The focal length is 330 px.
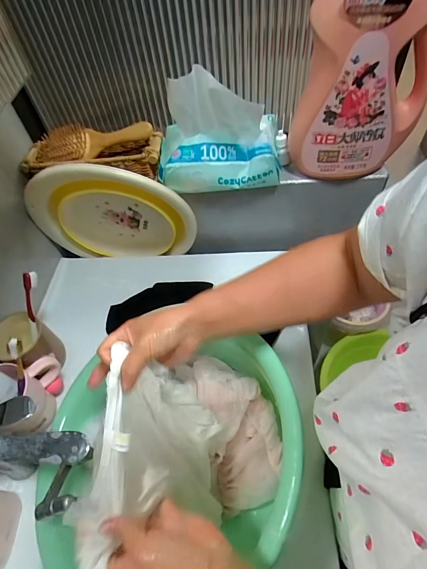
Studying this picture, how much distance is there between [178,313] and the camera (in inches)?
13.99

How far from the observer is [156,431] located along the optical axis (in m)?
0.37

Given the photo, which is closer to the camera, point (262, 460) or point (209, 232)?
point (262, 460)

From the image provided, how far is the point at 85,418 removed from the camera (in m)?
0.51

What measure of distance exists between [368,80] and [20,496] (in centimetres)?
72.9

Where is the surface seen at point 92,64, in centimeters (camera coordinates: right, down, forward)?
(-19.6, -35.5, 54.8)

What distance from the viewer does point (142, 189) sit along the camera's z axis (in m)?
0.52

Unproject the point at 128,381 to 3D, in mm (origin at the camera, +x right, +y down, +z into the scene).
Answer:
(-87, 99, 337)

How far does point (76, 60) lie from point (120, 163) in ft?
0.55

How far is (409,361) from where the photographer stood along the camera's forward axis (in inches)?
8.54

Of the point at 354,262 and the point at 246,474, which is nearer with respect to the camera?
the point at 354,262

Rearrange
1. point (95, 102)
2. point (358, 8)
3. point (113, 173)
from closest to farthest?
1. point (358, 8)
2. point (113, 173)
3. point (95, 102)

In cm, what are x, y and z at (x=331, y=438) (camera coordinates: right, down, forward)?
(10.6, 13.8, 29.6)

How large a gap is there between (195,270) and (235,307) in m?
0.33

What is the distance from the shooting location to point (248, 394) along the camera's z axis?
46.3 centimetres

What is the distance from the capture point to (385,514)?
0.22 m

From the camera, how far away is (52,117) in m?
0.62

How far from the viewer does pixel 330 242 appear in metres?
0.36

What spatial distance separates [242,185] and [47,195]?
321mm

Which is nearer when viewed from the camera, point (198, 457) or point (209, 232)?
point (198, 457)

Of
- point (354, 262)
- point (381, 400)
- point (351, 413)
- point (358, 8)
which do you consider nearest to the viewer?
point (381, 400)

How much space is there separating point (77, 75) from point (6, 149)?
0.17m

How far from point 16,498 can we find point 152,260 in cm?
44.2
